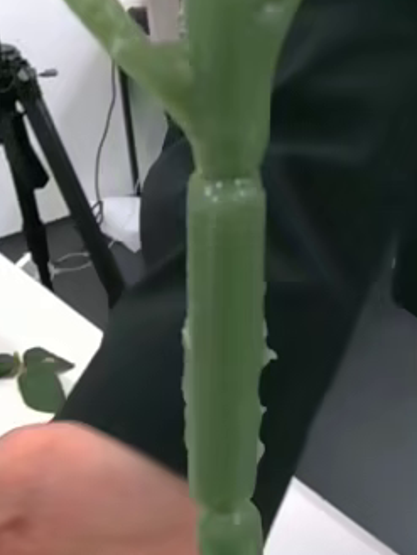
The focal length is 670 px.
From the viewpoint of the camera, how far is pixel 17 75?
1.09 meters

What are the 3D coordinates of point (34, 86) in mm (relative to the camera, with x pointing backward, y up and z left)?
(-1119, 318, 289)

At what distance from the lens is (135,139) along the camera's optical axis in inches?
107.25

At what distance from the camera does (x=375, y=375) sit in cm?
179.2

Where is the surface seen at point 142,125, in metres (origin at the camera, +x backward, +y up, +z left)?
(-2.725, 0.619, 0.266)

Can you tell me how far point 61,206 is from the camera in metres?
2.73

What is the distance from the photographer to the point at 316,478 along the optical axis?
1.50 m

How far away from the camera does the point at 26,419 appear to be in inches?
25.10

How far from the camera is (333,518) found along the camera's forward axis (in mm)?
511

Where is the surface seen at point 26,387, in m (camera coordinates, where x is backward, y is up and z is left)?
(-0.668, -0.110, 0.181)

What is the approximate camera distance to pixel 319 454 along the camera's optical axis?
5.114 feet

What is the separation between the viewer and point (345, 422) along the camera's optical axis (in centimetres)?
164.7

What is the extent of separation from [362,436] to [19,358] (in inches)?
43.33

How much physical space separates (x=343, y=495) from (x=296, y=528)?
1.01 metres
